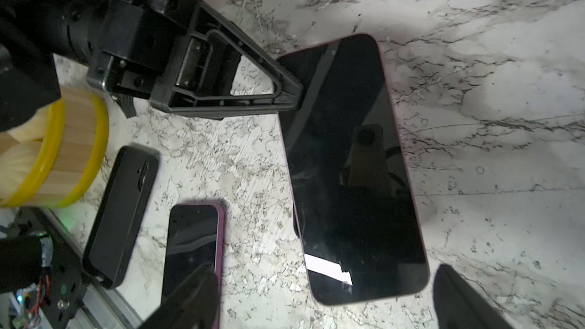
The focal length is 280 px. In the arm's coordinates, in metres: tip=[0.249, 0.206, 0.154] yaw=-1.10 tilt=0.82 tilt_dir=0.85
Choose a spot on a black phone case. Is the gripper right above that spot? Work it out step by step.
Black phone case: at (125, 199)
Where the gripper would land: (369, 252)
Gap right in the image ≈ -0.322 m
Gap up in the image ≈ 0.035 m
Image right, in the arm's axes = (cos(yaw), sin(yaw)) = (cos(-1.10), sin(-1.10)) = (0.454, -0.891)
Image up, in the arm's axes = (-sin(yaw), cos(yaw)) = (0.891, 0.454)
Move = gap right × image right + gap up × image up = -0.322 × (0.454, -0.891) + 0.035 × (0.891, 0.454) = (-0.115, 0.303) m
New position = tip + move = (0.249, 0.206) + (-0.115, 0.303) = (0.134, 0.509) m
Length of the move = √((-0.115)² + 0.303²) = 0.324 m
Lined up (within 0.02 m)? 0.324 ≥ 0.02, so no
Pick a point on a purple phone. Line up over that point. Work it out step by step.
Purple phone: at (196, 228)
Where the gripper would land: (369, 252)
Gap right in the image ≈ -0.196 m
Gap up in the image ≈ 0.005 m
Image right, in the arm's axes = (cos(yaw), sin(yaw)) = (cos(-1.10), sin(-1.10)) = (0.454, -0.891)
Image up, in the arm's axes = (-sin(yaw), cos(yaw)) = (0.891, 0.454)
Move = gap right × image right + gap up × image up = -0.196 × (0.454, -0.891) + 0.005 × (0.891, 0.454) = (-0.085, 0.177) m
New position = tip + move = (0.249, 0.206) + (-0.085, 0.177) = (0.164, 0.383) m
Length of the move = √((-0.085)² + 0.177²) = 0.196 m
Lined up before the move (within 0.02 m)? 0.196 ≥ 0.02, so no
